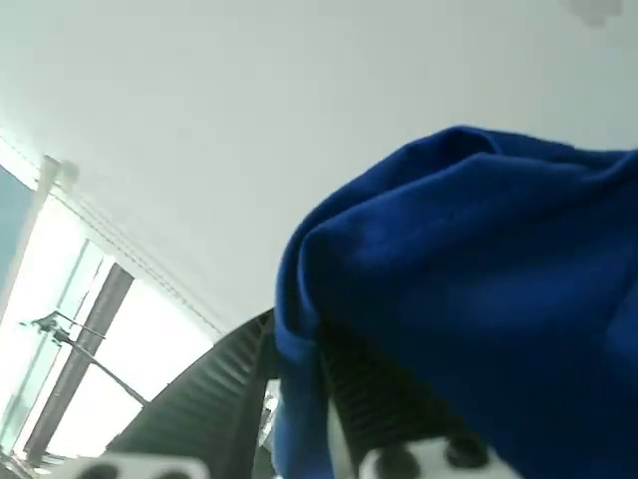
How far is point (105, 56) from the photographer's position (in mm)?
480

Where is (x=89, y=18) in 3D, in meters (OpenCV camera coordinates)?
(-0.238, -0.232, 0.471)

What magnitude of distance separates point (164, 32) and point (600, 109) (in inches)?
15.52

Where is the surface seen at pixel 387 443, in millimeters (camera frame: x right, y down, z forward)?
(13, 36, 81)

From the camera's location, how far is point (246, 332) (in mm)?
119

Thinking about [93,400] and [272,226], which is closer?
[272,226]

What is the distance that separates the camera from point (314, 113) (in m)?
0.419

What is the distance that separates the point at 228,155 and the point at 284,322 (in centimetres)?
37.1

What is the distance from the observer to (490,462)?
0.074m

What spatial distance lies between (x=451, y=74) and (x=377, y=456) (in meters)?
0.353

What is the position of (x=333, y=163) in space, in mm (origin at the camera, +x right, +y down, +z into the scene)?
(16, -74, 428)

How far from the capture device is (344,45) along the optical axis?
1.279 ft

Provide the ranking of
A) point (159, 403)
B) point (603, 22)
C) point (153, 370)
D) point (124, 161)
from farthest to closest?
point (153, 370), point (124, 161), point (603, 22), point (159, 403)

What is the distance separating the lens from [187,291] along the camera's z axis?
54.9 cm

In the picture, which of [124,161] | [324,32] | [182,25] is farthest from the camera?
[124,161]

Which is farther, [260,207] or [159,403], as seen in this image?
[260,207]

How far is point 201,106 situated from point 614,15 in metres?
0.359

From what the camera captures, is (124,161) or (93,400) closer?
(124,161)

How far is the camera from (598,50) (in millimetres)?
329

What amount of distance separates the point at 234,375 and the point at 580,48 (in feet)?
1.178

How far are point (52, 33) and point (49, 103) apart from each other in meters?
0.078

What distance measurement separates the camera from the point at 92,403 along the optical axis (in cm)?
95.6

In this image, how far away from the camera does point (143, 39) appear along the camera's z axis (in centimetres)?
45.8
